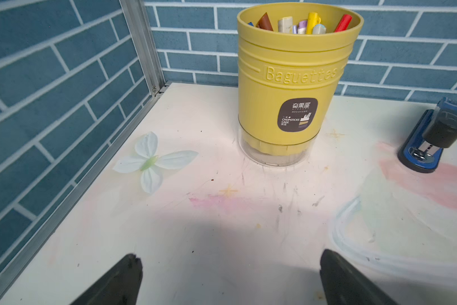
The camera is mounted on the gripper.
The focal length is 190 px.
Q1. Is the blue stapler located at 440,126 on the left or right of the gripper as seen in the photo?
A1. right

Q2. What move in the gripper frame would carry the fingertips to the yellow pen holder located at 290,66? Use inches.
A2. right by 2.1 / up by 2.8 / forward by 4.5

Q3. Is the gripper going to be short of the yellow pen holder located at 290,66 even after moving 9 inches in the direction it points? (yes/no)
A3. No

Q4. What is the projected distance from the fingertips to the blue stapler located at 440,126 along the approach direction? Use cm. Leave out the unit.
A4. 14.6

